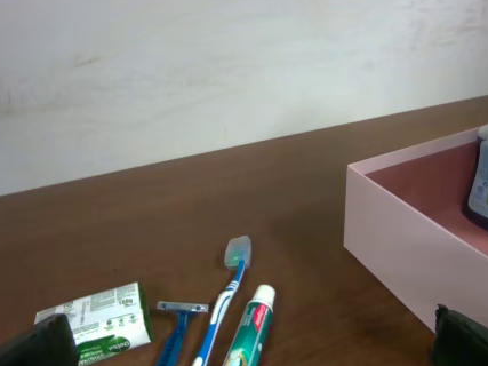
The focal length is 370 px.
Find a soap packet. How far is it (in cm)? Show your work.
Location: (97, 320)
Opposite edges: (85, 297), (106, 358)
Apparent size = √((106 − 85)² + (358 − 297)²) = 65 px
Physical size ≈ 5.4 cm
Distance from the camera = focal length × physical size / apparent size = 370 × 5.4 / 65 = 30.7 cm
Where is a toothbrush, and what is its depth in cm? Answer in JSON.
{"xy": [234, 256], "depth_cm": 36.9}
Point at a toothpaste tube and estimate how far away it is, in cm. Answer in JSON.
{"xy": [247, 339], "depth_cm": 27.3}
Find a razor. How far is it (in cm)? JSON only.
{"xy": [178, 309], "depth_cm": 31.3}
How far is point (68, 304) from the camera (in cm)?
30.9
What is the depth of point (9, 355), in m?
0.071
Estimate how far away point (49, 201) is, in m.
0.532
